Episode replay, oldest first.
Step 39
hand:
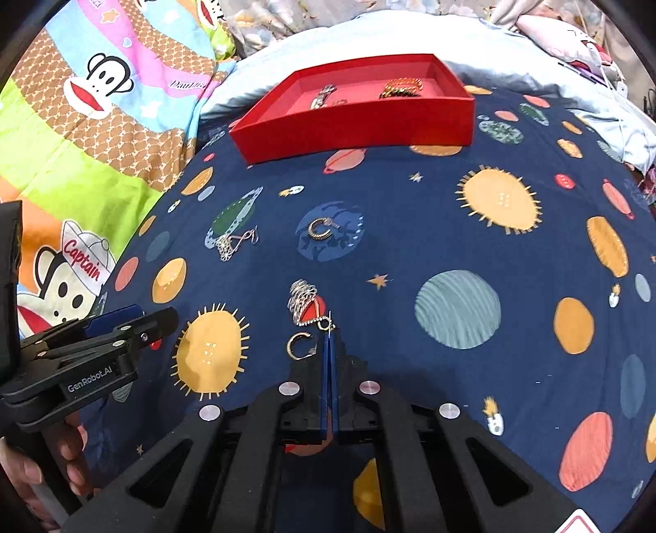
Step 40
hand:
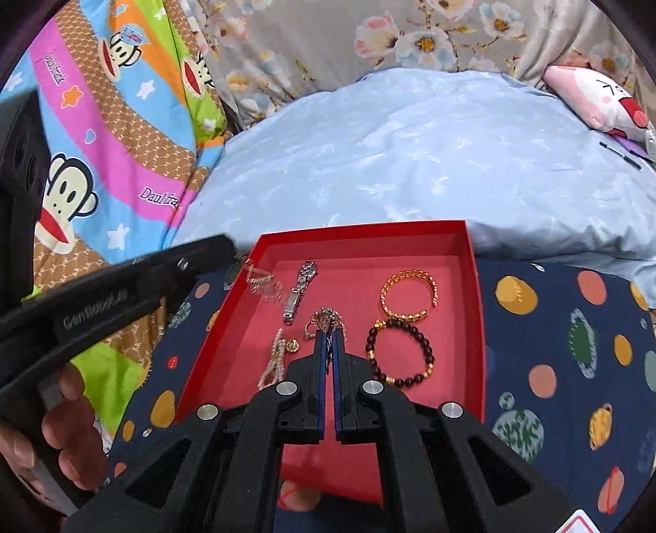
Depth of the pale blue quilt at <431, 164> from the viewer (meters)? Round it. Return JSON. {"estimate_m": 0.32}
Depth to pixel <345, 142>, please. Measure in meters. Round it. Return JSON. {"estimate_m": 0.45}
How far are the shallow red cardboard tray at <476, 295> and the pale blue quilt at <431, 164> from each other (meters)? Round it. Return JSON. {"estimate_m": 0.23}
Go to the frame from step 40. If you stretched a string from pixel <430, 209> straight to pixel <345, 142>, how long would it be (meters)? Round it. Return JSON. {"estimate_m": 0.28}
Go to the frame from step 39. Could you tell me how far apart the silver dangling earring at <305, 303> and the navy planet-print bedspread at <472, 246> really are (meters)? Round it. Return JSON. {"estimate_m": 0.11}
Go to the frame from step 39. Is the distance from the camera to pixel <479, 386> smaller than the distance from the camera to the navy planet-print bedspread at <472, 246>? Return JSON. {"estimate": true}
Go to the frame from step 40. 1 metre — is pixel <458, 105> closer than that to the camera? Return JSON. {"estimate": true}
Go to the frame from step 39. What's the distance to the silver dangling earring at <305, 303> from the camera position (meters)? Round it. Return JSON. {"estimate_m": 0.15}
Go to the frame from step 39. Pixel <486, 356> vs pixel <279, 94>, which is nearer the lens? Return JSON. {"estimate": "pixel <486, 356>"}
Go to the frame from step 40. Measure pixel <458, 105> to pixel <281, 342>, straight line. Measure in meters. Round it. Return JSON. {"estimate_m": 0.67}
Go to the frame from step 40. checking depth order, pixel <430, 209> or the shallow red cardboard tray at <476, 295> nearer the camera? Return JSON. {"estimate": "shallow red cardboard tray at <476, 295>"}
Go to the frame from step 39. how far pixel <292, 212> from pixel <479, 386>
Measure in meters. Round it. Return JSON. {"estimate_m": 0.18}
